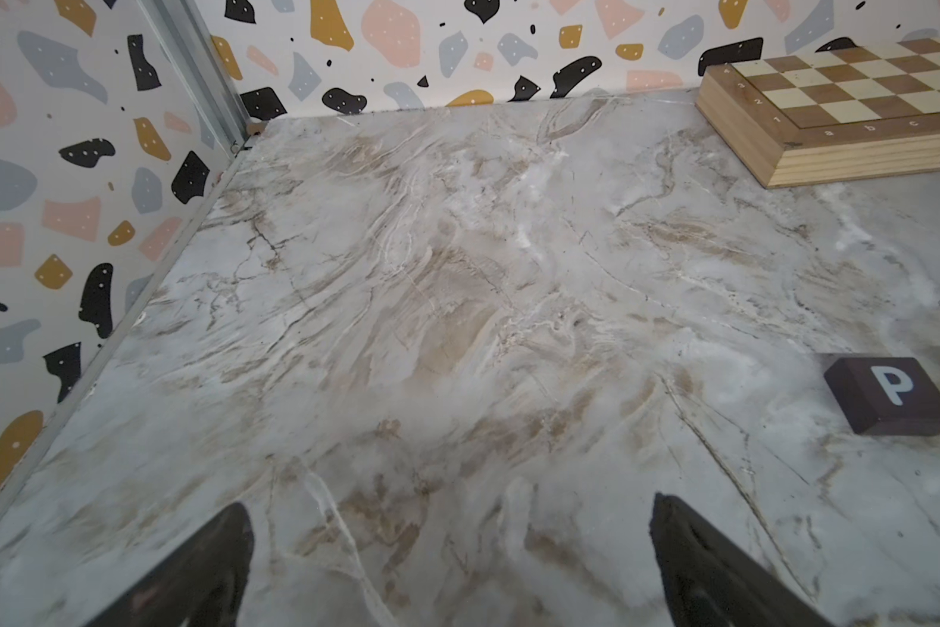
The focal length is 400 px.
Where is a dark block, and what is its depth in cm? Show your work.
Location: (888, 396)
Opposite edges: (890, 357), (890, 434)
Size in pixels = 434 − 357 = 77 px
Physical size ≈ 3.3 cm
Depth = focal length × physical size / size in pixels = 400 × 3.3 / 77 = 17.1 cm
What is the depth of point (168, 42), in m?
0.382
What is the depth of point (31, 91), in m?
0.280
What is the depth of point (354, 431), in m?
0.201
